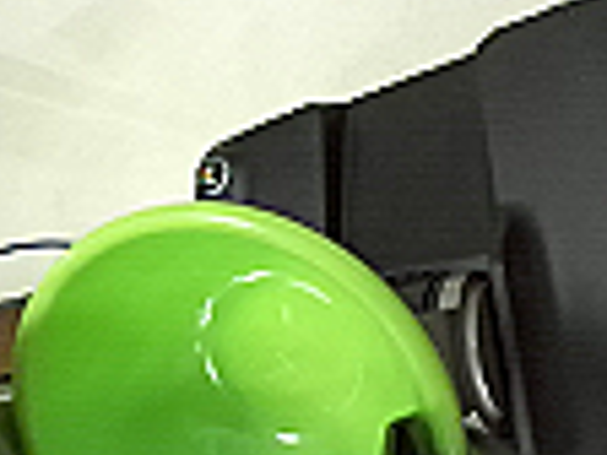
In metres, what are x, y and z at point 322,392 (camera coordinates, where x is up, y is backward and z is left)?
(-0.050, -0.149, -0.006)

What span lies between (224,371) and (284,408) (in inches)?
0.94

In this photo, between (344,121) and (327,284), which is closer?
(327,284)

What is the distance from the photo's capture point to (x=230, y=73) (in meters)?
1.001

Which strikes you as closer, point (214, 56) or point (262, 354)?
point (262, 354)

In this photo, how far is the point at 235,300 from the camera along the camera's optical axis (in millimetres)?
156

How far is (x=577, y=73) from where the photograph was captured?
400 millimetres

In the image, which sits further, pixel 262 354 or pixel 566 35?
pixel 566 35

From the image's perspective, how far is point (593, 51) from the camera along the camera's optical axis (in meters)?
0.394

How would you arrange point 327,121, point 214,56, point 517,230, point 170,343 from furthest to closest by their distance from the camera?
point 214,56 → point 327,121 → point 517,230 → point 170,343

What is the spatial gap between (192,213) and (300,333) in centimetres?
5.0

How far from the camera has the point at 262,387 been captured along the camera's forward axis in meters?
0.161

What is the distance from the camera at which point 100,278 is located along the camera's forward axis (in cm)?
14.9

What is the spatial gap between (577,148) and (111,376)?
38.6 centimetres

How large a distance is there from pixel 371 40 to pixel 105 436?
0.736m

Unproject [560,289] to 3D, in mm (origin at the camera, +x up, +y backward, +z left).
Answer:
(-50, -374, -206)

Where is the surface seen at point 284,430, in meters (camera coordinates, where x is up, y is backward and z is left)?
(-0.065, -0.158, 0.006)

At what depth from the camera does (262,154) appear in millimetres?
637

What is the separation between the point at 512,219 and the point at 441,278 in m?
0.093

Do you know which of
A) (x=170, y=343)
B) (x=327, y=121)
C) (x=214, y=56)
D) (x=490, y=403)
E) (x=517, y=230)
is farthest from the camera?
(x=214, y=56)

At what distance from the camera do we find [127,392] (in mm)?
163

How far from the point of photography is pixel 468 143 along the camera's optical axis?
0.486m
